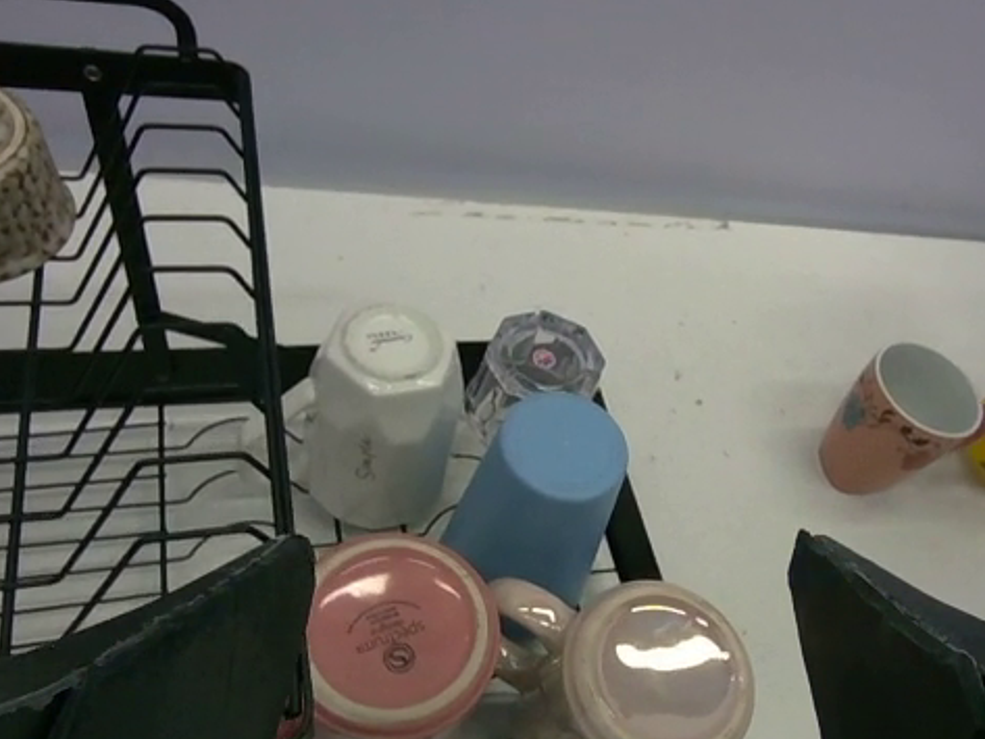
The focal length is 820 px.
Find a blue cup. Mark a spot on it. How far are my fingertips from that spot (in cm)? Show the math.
Where the fingertips would meet: pixel (544, 594), depth ≈ 14.8 cm
Blue cup: pixel (544, 490), depth ≈ 35.0 cm
Forward = object depth − fingertip depth = 35.0 − 14.8 = 20.2 cm
Right of the fingertips ≈ -1.1 cm
Down from the fingertips ≈ -1.2 cm
Straight-line distance = √(forward² + right² + down²) = √(20.2² + (-1.1)² + (-1.2)²) = 20.3 cm
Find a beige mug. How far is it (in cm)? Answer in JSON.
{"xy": [644, 687], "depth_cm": 32.4}
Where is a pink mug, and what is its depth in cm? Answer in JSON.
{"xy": [398, 642], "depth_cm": 31.1}
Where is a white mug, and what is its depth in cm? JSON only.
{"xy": [382, 404], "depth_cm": 38.0}
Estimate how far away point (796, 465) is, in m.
0.607
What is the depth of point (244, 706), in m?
0.120
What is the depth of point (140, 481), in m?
0.446
